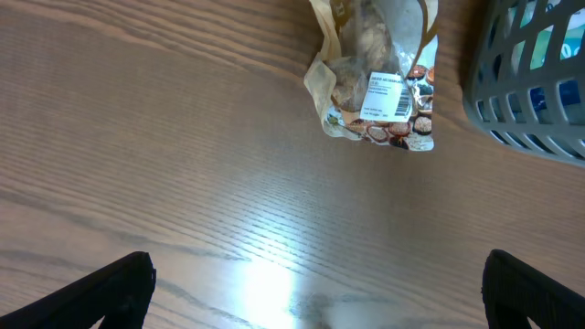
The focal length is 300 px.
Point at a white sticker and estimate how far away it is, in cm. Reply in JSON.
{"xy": [387, 106], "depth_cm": 25.8}
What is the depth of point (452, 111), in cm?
28.0
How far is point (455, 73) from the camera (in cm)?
27.6
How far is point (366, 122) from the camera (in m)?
0.260
